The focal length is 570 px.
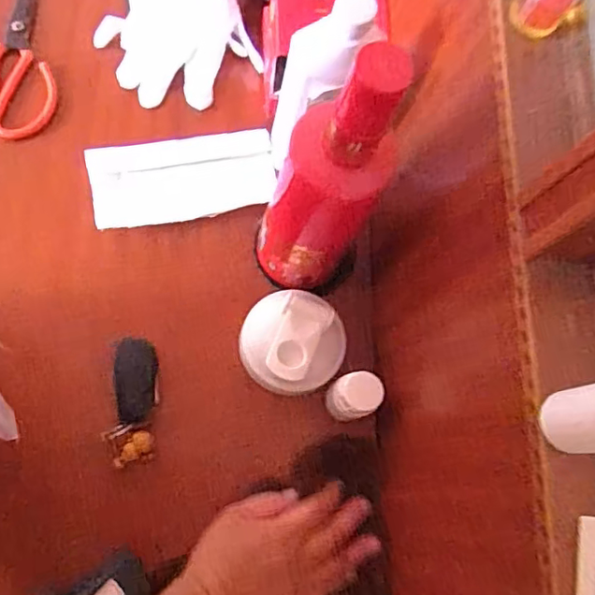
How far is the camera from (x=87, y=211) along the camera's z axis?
0.496m

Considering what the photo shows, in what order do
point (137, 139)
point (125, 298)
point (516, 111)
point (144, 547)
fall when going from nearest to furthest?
point (516, 111) < point (144, 547) < point (125, 298) < point (137, 139)

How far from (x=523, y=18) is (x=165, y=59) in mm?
342

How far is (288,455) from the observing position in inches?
19.00

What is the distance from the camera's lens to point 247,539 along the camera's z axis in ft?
1.378

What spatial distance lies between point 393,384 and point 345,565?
5.85 inches

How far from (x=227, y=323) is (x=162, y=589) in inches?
8.80

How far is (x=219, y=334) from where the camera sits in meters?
0.501

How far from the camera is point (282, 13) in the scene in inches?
21.68

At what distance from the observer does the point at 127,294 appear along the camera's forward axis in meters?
0.490

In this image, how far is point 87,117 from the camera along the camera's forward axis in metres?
0.541

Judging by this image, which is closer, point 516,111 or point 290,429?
point 516,111

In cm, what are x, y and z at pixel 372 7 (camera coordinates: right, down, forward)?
(4.8, -19.6, 41.1)

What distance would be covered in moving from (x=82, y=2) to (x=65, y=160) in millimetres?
192

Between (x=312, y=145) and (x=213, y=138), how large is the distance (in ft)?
0.646

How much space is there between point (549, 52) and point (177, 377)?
1.164ft

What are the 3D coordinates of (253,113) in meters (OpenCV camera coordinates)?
(-0.047, -0.178, 0.570)

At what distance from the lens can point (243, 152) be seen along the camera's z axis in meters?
0.551

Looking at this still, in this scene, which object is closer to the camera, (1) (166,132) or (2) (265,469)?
(2) (265,469)

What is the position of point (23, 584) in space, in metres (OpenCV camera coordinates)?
(-0.217, 0.227, 0.412)

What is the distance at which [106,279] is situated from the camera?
487 millimetres

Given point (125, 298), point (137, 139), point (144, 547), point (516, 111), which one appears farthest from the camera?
point (137, 139)

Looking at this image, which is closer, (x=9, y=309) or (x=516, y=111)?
(x=516, y=111)
